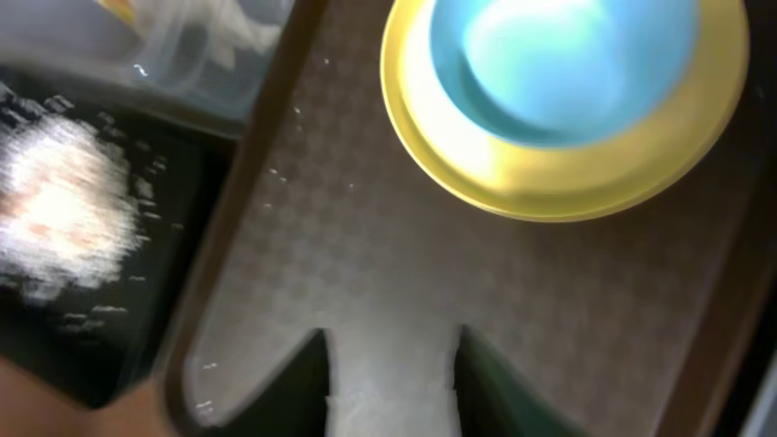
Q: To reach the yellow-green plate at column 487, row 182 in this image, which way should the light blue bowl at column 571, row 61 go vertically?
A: down
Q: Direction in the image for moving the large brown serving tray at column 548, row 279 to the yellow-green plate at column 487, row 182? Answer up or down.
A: up
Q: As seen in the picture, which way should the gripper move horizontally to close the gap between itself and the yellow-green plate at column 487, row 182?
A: right
